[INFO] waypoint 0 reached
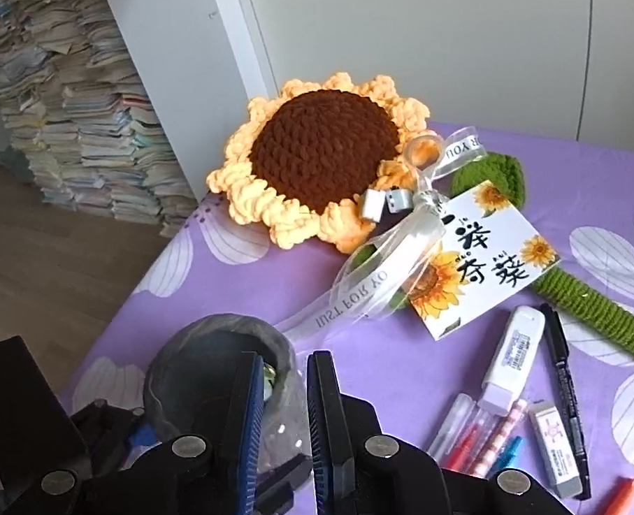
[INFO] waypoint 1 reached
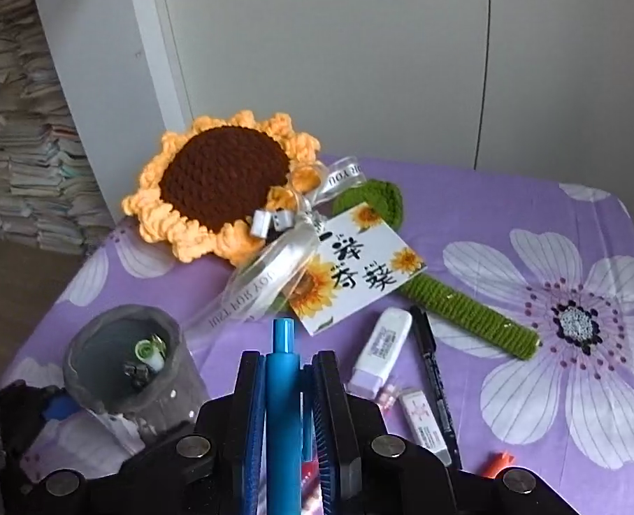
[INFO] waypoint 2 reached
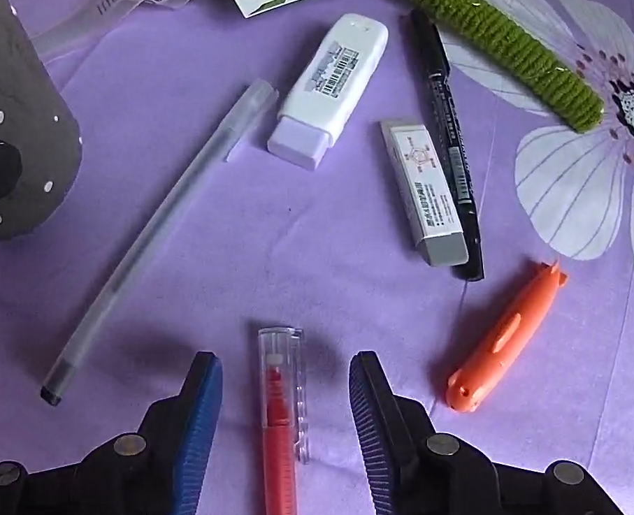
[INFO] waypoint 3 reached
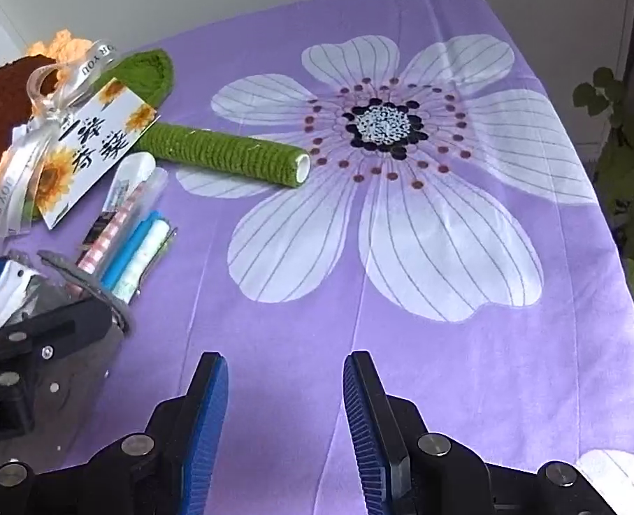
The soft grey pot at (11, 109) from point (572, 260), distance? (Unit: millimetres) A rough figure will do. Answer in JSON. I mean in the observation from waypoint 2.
{"estimate_mm": 212}

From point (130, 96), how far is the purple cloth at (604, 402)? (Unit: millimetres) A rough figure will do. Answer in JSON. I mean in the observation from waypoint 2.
{"estimate_mm": 238}

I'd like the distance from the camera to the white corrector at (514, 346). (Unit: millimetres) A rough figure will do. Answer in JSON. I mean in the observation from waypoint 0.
{"estimate_mm": 245}

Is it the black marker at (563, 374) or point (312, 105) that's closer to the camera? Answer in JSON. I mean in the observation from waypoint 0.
{"estimate": "black marker at (563, 374)"}

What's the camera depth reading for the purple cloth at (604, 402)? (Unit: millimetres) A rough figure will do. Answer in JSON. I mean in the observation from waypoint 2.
{"estimate_mm": 137}

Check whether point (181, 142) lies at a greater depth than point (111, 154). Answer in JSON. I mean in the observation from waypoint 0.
{"estimate": false}

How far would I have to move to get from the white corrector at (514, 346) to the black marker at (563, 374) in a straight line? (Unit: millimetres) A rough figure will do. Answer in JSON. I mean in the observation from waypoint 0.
{"estimate_mm": 40}

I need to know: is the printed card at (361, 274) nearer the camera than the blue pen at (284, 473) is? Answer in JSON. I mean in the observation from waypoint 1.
{"estimate": false}

